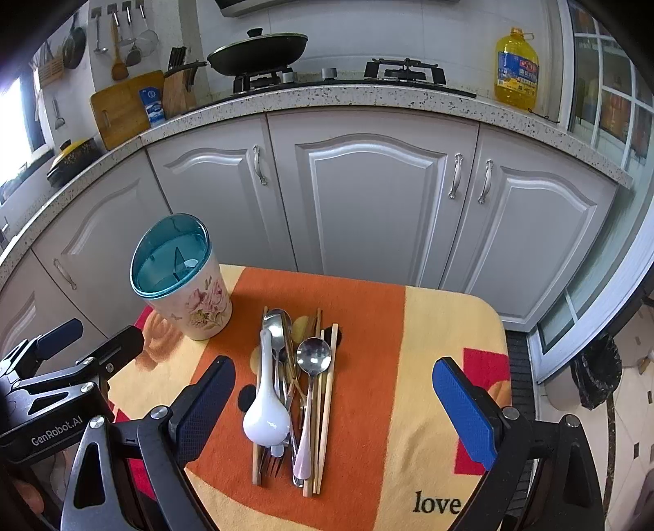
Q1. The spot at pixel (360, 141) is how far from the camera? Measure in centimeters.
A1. approximately 44.9 cm

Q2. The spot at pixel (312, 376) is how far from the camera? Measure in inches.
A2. approximately 10.8 in

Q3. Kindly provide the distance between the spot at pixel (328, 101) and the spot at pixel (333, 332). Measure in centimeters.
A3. approximately 41.2 cm

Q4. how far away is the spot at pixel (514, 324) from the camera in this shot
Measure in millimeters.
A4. approximately 733 mm

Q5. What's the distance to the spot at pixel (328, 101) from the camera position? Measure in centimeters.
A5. approximately 37.6 cm

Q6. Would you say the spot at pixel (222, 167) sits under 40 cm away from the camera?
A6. no

